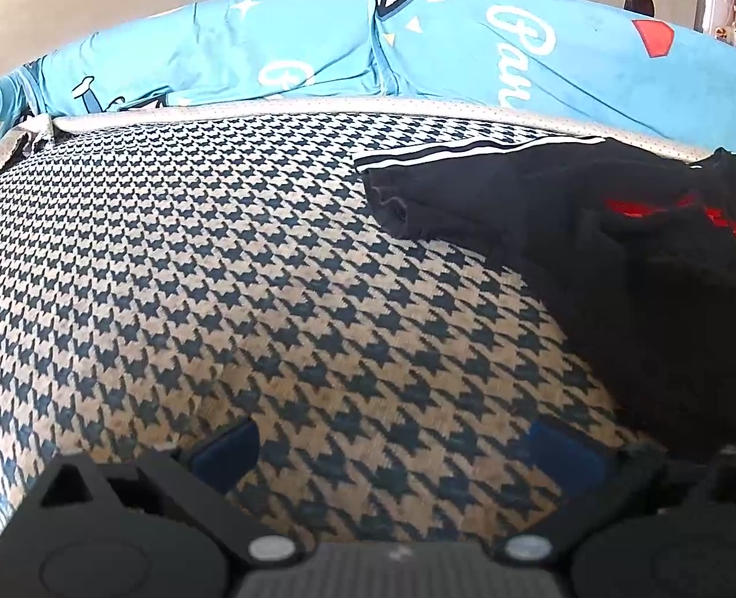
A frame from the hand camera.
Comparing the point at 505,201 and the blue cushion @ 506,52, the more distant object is the blue cushion @ 506,52.
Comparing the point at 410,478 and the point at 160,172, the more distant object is the point at 160,172.
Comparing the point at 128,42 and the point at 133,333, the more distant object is the point at 128,42.
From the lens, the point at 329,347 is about 22 cm away.
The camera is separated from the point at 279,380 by 20 cm.
